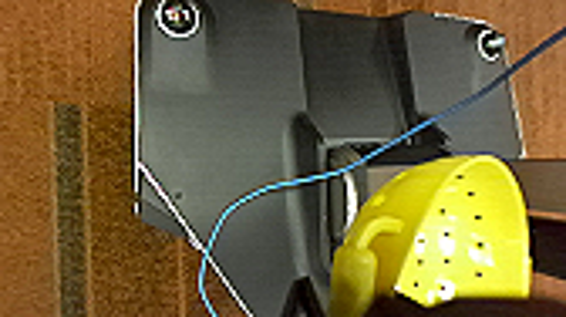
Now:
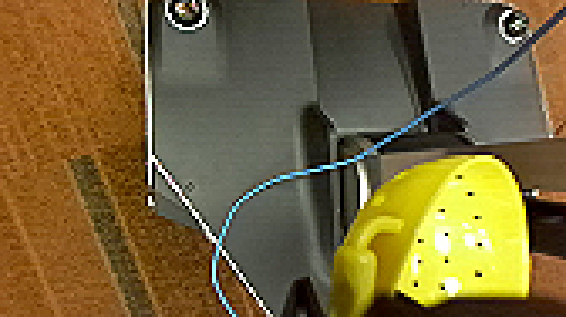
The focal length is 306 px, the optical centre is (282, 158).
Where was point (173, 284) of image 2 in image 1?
[114, 261]
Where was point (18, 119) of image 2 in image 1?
[19, 48]
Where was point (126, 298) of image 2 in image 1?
[60, 260]
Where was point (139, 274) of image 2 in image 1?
[83, 240]
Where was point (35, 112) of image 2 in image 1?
[39, 47]
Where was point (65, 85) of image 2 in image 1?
[81, 32]
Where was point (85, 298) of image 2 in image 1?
[17, 248]
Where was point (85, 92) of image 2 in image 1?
[97, 45]
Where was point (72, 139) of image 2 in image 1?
[65, 84]
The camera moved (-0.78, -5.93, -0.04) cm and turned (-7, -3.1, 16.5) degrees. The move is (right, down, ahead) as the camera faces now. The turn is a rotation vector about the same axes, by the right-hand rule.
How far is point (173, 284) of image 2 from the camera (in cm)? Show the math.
In image 1: (114, 261)
Lens distortion: small
Without the rotation = (114, 261) rotated by (7, 3.1, -16.5) degrees = (169, 257)
Parallax in y = 257 - 284 = -27 px
Pixels from centre = 257 - 158 = 99 px
Depth = (focal length × move down - pixels from centre × move ahead) / parallax = (306 × (-5.93) - 99 × (-0.04)) / (-27) = (-1814.58 - (-3.96)) / (-27) = -1810.62 / (-27) = 67.1 cm
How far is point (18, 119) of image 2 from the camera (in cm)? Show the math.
In image 1: (19, 48)
Lens distortion: small
Without the rotation = (19, 48) rotated by (7, 3.1, -16.5) degrees = (13, 89)
Parallax in y = 89 - 119 = -30 px
Pixels from centre = 89 - 158 = -69 px
Depth = (focal length × move down - pixels from centre × move ahead) / parallax = (306 × (-5.93) - (-69) × (-0.04)) / (-30) = (-1814.58 - 2.76) / (-30) = -1817.34 / (-30) = 60.6 cm
